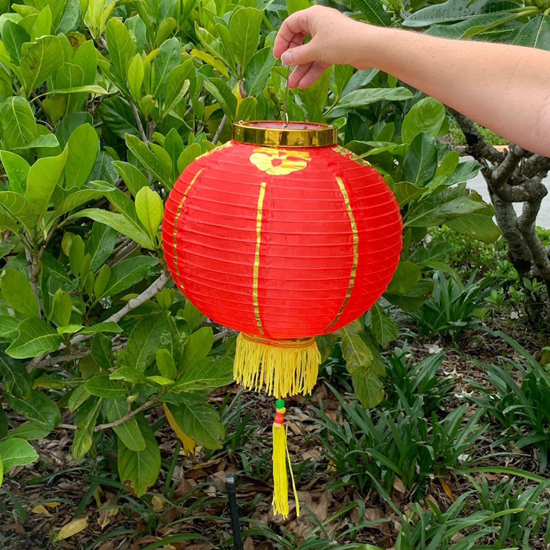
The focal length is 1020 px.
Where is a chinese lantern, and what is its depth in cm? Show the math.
Pixel: (280, 251)
Edges: (280, 124), (280, 512)
Span in pixels = 512 - 124 = 388 px
Physical span ≈ 49.1 cm
Depth = focal length * physical span / span in pixels = 1020 * 49.1 / 388 = 129.1 cm
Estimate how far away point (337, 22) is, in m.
1.32
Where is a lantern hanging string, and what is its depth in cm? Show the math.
Pixel: (285, 100)
Edges: (284, 128), (289, 65)
Span in pixels = sqrt((289 - 284)^2 + (128 - 65)^2) = 63 px
Physical span ≈ 8.2 cm
Depth = focal length * physical span / span in pixels = 1020 * 8.2 / 63 = 132.8 cm
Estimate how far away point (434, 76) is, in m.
1.22
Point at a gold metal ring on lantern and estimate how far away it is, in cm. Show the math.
Pixel: (284, 134)
Edges: (233, 131), (337, 136)
Span in pixels = sqrt((337 - 233)^2 + (136 - 131)^2) = 104 px
Physical span ≈ 13.2 cm
Depth = focal length * physical span / span in pixels = 1020 * 13.2 / 104 = 129.5 cm
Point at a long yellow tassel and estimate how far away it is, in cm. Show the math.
Pixel: (282, 465)
Edges: (277, 399), (284, 518)
Span in pixels = sqrt((284 - 277)^2 + (518 - 399)^2) = 119 px
Physical span ≈ 17.3 cm
Depth = focal length * physical span / span in pixels = 1020 * 17.3 / 119 = 148.3 cm
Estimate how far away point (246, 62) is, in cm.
169.9
